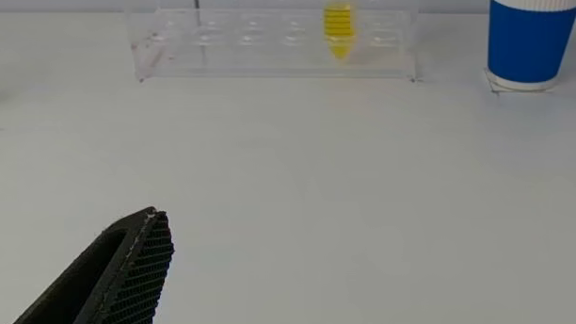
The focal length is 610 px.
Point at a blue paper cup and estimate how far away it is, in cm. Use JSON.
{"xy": [536, 2], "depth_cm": 45.3}
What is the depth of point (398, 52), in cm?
53.3
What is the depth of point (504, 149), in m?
0.429
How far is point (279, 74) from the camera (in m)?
0.523
